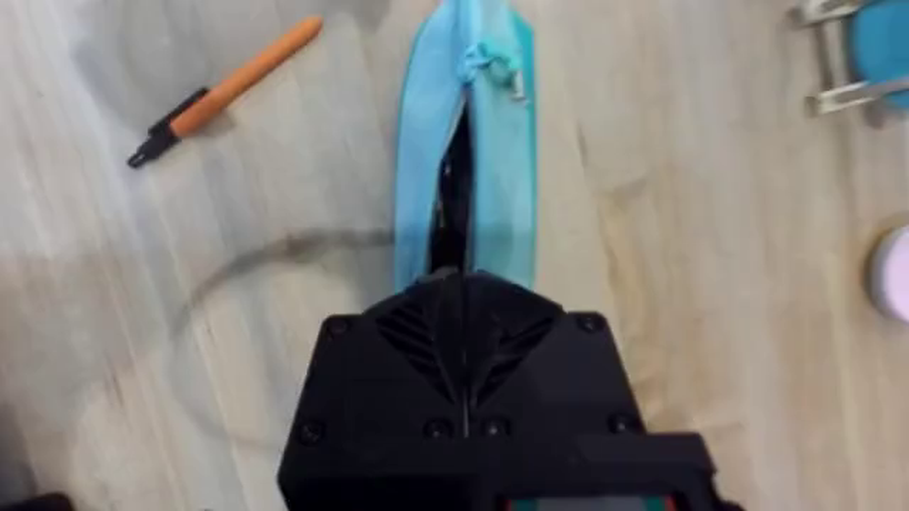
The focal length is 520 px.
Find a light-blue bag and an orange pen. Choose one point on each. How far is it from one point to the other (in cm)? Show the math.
Light-blue bag: pixel (472, 58), depth ≈ 25.0 cm
Orange pen: pixel (206, 104), depth ≈ 31.3 cm
Gap across the image ≈ 15.9 cm
Depth gap = 31.3 - 25.0 = 6.3 cm
Total distance = √(gap across the image² + depth gap²) = √(15.9² + 6.3²) = 17.1 cm
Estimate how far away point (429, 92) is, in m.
0.280
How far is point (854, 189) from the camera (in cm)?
41.6
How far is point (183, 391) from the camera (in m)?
0.332
